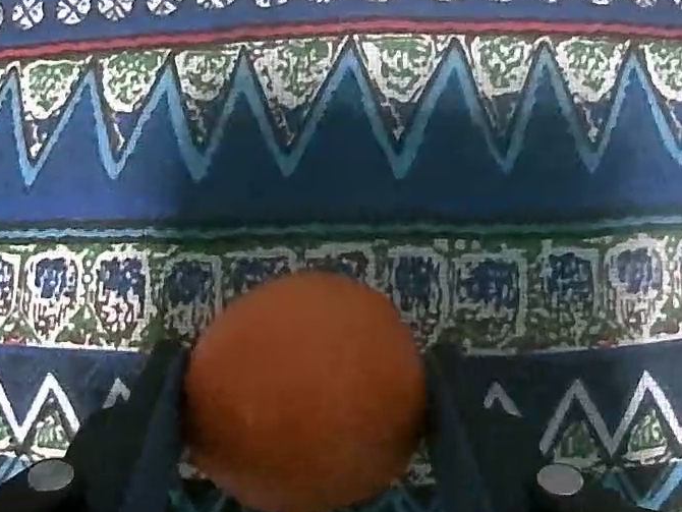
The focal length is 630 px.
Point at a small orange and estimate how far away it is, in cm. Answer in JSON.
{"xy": [307, 374], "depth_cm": 9.9}
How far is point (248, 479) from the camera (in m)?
0.10
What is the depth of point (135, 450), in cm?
8.5
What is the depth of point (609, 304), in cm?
13.1
